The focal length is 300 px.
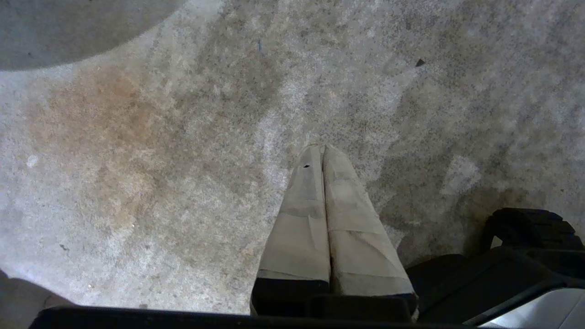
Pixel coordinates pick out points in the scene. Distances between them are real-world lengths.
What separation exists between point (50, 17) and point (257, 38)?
33.4 cm

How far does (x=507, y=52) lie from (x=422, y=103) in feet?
0.467

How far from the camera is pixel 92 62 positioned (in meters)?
0.483

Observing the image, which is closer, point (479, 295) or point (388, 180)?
point (479, 295)

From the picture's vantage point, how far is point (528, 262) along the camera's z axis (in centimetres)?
29.6

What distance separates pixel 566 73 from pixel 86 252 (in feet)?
2.872

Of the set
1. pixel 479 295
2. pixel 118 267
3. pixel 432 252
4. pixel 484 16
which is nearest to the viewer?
pixel 479 295

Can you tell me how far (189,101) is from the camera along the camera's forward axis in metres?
0.487

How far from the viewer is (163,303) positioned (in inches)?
22.87

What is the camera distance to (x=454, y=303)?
1.055 feet

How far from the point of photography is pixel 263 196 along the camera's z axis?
519mm

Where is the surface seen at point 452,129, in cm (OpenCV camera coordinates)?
(25.8, -6.5, 47.6)

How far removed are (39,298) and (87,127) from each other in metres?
0.377

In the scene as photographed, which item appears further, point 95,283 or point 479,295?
point 95,283

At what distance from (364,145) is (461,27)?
22.5 cm

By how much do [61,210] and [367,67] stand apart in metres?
0.601

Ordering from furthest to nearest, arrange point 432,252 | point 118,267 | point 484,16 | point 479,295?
point 118,267 > point 432,252 > point 484,16 > point 479,295

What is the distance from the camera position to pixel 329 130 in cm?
48.7

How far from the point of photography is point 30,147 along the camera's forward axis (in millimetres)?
523

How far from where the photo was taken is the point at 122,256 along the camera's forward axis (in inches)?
22.15

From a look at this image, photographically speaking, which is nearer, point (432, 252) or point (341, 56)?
point (341, 56)

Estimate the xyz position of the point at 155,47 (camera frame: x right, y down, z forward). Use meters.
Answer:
(-0.218, -0.196, 0.471)

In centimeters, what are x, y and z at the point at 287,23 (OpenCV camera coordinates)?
(-0.7, -22.5, 45.3)
